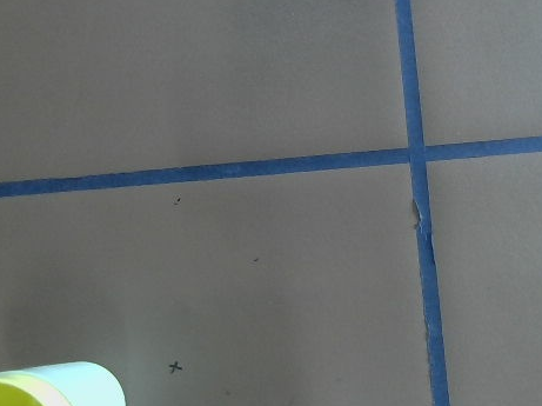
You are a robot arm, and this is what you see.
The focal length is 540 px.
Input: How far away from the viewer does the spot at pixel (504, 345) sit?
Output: The depth is 331 mm.
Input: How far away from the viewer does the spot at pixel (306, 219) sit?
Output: The depth is 350 mm.
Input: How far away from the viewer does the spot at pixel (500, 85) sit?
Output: The depth is 347 mm.
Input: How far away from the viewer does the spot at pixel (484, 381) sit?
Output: The depth is 330 mm.
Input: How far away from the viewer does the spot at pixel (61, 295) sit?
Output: The depth is 360 mm.
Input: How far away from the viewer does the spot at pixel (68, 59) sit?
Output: The depth is 377 mm.
